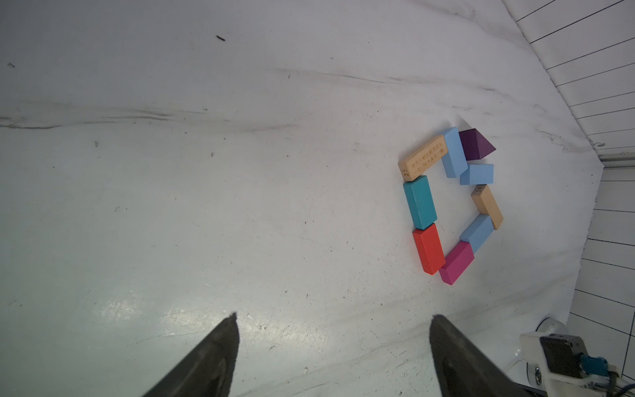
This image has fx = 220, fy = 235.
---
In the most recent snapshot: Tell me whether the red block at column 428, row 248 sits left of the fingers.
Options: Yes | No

No

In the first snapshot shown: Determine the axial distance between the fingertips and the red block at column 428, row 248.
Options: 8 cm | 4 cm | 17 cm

17 cm

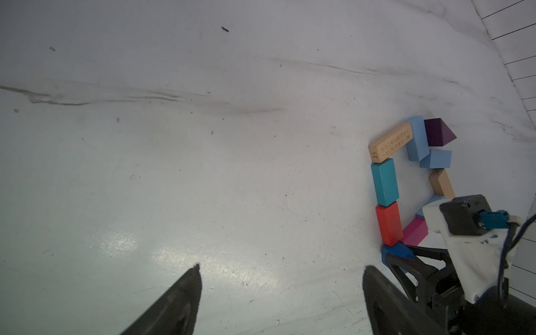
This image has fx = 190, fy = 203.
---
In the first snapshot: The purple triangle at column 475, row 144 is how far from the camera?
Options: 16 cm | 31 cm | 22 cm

31 cm

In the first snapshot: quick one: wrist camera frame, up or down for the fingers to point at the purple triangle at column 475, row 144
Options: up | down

up

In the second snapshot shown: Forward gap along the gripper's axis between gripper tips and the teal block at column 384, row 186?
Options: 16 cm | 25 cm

16 cm

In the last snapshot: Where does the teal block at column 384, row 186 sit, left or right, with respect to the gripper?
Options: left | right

right

